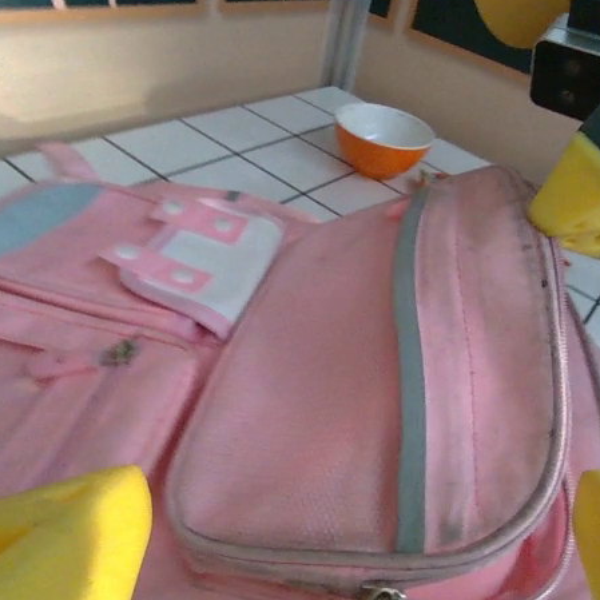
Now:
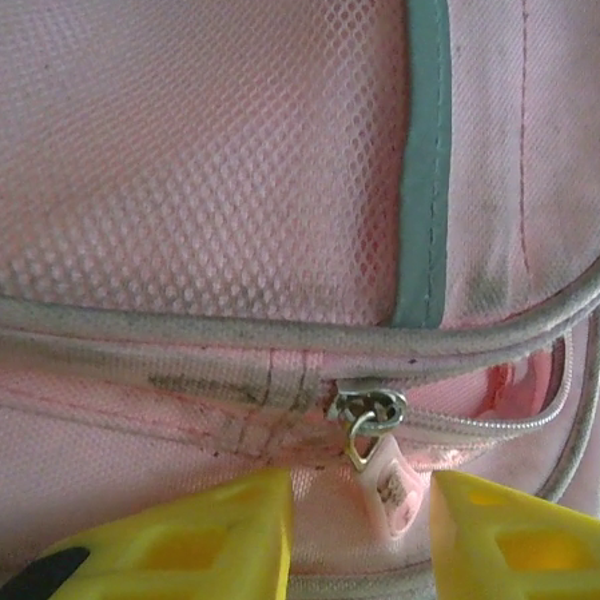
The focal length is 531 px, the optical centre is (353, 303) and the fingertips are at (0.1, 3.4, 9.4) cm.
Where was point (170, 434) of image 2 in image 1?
out of view
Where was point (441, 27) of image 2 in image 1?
[420, 391]
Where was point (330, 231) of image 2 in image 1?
[365, 504]
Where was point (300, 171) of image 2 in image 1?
[352, 475]
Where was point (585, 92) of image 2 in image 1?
[512, 408]
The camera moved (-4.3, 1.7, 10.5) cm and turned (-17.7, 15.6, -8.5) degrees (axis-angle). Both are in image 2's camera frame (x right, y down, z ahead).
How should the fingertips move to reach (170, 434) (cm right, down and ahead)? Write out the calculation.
Match in image 1: out of view, so can't triangulate
Estimated depth ≈ 8.8 cm
Right of the camera = (x − centre x) × depth ÷ focal length = (170 − 353) × 8.8 ÷ 531 = -3.0 cm
Down from the camera = (y − centre y) × depth ÷ focal length = (434 − 303) × 8.8 ÷ 531 = 2.2 cm
From the fingertips = (right, down, depth) − fingertips = (-3.0, 2.2, 8.8) − (0.1, 3.4, 9.4) = (-3.1, -1.2, -0.6) cm
Between the fingers? maybe
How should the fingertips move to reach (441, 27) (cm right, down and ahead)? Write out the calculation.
Match in image 1: (420, 391)
Lens distortion: small
Without the rotation = (420, 391) rotated by (17.7, -15.6, 8.5) degrees = (272, 223)
Disparity in y = 223 − 27 = 196 px
Pixels from centre = 223 − 303 = -80 px
Depth = (focal length × move down − pixels from centre × move ahead) ÷ disparity = (531 × 1.7 − (-80) × 10.5) ÷ 196 = (902.7 − (-840)) ÷ 196 = 1742.7 ÷ 196 = 8.9 cm
Right of the camera = (x − centre x) × depth ÷ focal length = (441 − 353) × 8.9 ÷ 531 = 1.5 cm
Down from the camera = (y − centre y) × depth ÷ focal length = (27 − 303) × 8.9 ÷ 531 = -4.6 cm
From the fingertips = (right, down, depth) − fingertips = (1.5, -4.6, 8.9) − (0.1, 3.4, 9.4) = (1.4, -8.0, -0.5) cm
Between the fingers? no
